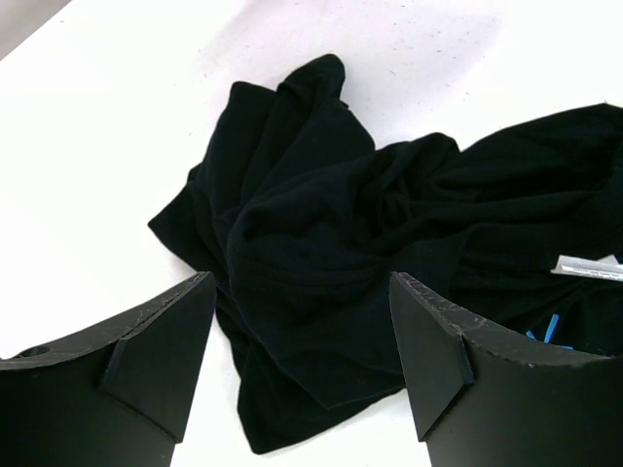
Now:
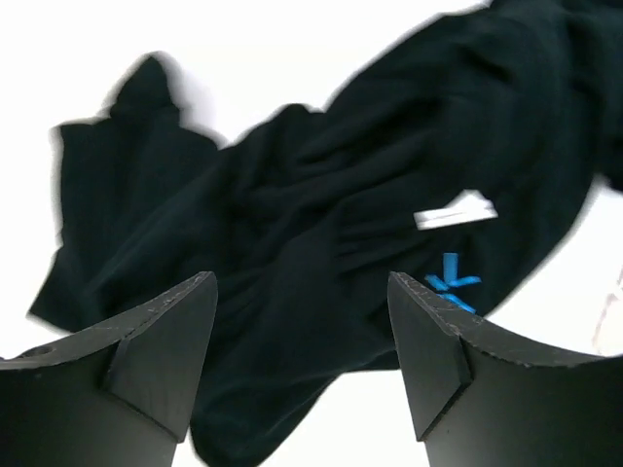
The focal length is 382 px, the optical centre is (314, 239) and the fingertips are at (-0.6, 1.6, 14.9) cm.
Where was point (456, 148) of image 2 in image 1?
[611, 211]
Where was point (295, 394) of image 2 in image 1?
[369, 382]
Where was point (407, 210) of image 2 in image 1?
[537, 254]
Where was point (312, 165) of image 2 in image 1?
[446, 191]
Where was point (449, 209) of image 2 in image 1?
[593, 263]
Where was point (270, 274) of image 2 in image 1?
[389, 264]
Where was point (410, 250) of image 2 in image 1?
[526, 291]
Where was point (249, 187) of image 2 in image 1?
[384, 188]
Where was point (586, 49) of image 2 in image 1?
out of view
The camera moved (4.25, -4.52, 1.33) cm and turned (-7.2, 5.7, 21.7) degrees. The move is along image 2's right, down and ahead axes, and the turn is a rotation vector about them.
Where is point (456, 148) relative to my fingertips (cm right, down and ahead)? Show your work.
In image 1: (611, 211)
Lens distortion: small
With the camera's turn undone = (611, 211) rotated by (7.2, -5.7, -21.7) degrees = (525, 68)
Parallax in y = 68 - 148 = -80 px
Pixels from centre = 68 - 239 = -171 px
Depth = (focal length * move down - pixels from centre * move ahead) / parallax = (382 * (-4.52) - (-171) * 1.33) / (-80) = (-1726.64 - (-227.43)) / (-80) = -1499.21 / (-80) = 18.7 cm
Right of the camera = (x - centre x) * depth / focal length = (456 - 314) * 18.7 / 382 = 7.0 cm
Down from the camera = (y - centre y) * depth / focal length = (148 - 239) * 18.7 / 382 = -4.5 cm
From the fingertips = (right, down, depth) - fingertips = (7.0, -4.5, 18.7) - (-0.6, 1.6, 14.9) = (7.6, -6.1, 3.8) cm
If I closed now, would that point be between the fingertips? no
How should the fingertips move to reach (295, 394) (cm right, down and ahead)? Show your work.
In image 1: (369, 382)
Lens distortion: small
With the camera's turn undone = (369, 382) rotated by (7.2, -5.7, -21.7) degrees = (368, 307)
Parallax in y = 307 - 394 = -87 px
Pixels from centre = 307 - 239 = 68 px
Depth = (focal length * move down - pixels from centre * move ahead) / parallax = (382 * (-4.52) - 68 * 1.33) / (-87) = (-1726.64 - 90.44) / (-87) = -1817.08 / (-87) = 20.9 cm
Right of the camera = (x - centre x) * depth / focal length = (295 - 314) * 20.9 / 382 = -1.0 cm
Down from the camera = (y - centre y) * depth / focal length = (394 - 239) * 20.9 / 382 = 8.5 cm
From the fingertips = (right, down, depth) - fingertips = (-1.0, 8.5, 20.9) - (-0.6, 1.6, 14.9) = (-0.4, 6.9, 6.0) cm
If I closed now, would that point be between the fingertips? no
